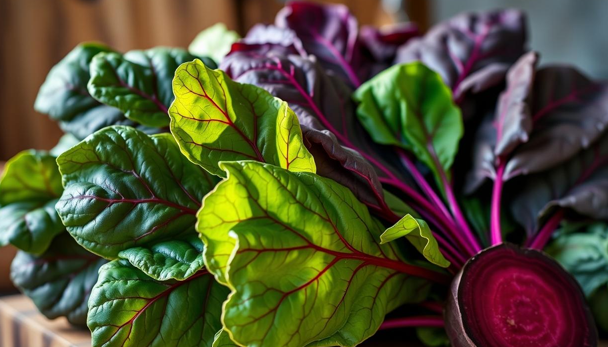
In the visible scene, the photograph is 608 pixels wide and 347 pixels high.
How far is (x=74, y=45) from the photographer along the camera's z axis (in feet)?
5.13

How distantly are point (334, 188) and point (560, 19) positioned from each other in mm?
3473

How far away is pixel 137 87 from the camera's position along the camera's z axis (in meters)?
0.52

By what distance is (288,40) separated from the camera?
643 millimetres

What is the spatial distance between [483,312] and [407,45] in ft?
1.34

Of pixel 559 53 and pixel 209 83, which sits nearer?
pixel 209 83

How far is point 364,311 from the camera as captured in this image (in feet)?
1.37

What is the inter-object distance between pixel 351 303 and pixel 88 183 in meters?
0.21

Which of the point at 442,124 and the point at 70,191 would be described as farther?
the point at 442,124

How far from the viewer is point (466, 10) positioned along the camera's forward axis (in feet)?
13.0

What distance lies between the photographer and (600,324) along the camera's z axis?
1.79 ft

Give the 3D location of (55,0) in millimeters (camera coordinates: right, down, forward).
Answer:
(-630, -438, 1528)

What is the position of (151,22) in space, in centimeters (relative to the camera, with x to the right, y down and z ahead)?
(-43, -42, 168)

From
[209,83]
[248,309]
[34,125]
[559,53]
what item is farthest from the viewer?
[559,53]

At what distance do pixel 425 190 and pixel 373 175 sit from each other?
15cm

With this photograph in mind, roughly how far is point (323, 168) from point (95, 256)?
0.26 m

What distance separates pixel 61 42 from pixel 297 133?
52.7 inches

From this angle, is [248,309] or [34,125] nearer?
[248,309]

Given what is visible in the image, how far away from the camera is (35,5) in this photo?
1.51 m

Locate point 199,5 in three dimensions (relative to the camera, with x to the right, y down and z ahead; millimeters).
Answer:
(-305, -491, 1751)

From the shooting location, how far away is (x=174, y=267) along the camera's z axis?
0.41 m

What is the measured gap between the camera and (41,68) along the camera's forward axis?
1540 millimetres

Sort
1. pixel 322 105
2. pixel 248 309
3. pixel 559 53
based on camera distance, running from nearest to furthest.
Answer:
pixel 248 309 < pixel 322 105 < pixel 559 53
